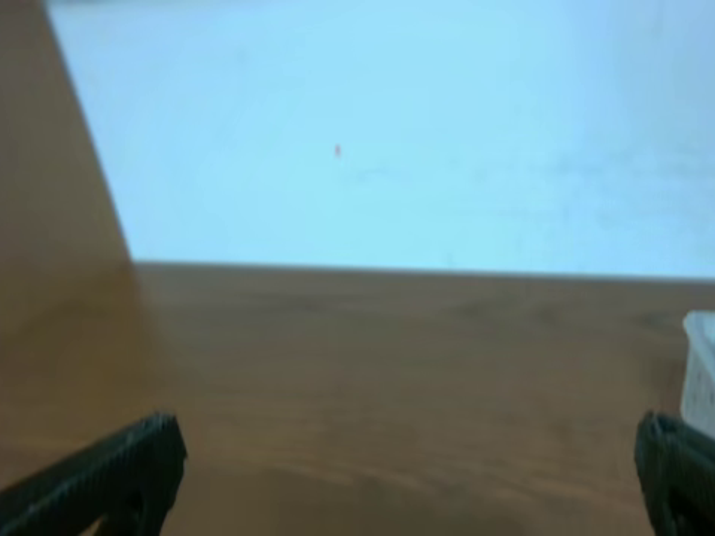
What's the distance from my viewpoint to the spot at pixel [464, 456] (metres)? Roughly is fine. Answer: 0.37m
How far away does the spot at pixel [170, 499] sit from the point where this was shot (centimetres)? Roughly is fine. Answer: 10cm
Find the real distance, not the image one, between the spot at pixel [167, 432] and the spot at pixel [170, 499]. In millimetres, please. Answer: 14mm
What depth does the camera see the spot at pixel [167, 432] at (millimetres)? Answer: 95mm
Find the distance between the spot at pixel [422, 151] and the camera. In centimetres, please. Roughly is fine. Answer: 58cm
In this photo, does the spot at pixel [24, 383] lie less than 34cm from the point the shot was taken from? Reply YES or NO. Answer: NO
